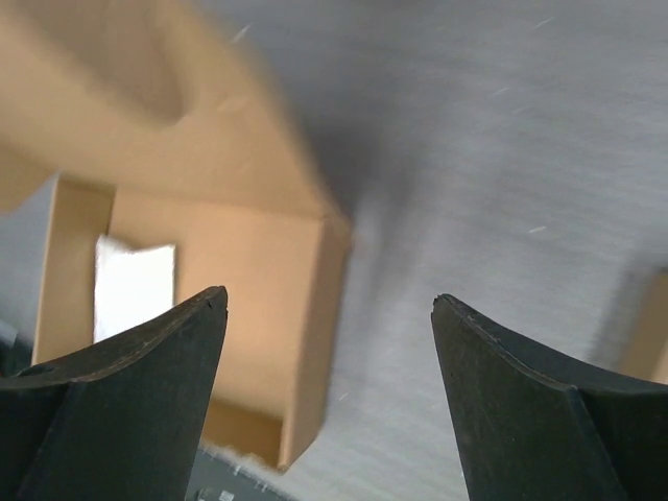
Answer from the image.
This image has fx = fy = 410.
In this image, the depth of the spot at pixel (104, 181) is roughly 379mm.
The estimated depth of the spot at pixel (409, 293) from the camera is 330mm.
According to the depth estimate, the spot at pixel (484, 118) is 314mm from the camera.
